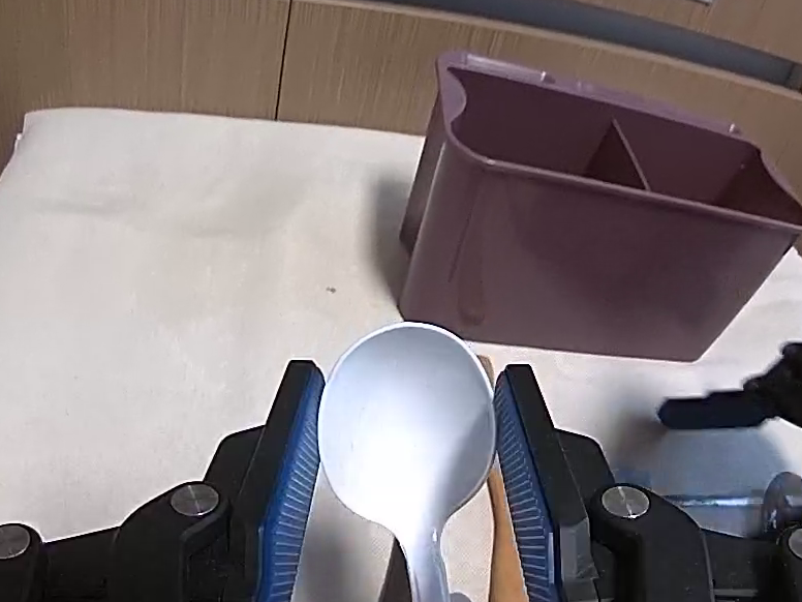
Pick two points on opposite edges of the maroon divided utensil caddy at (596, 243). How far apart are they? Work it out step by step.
True size ≈ 13.2 cm
Edges: (570, 350), (634, 96)
Size in the image = √((634 - 570)² + (350 - 96)²) = 262 px
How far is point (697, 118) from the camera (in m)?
0.315
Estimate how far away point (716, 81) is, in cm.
45.0
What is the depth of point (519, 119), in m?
0.305
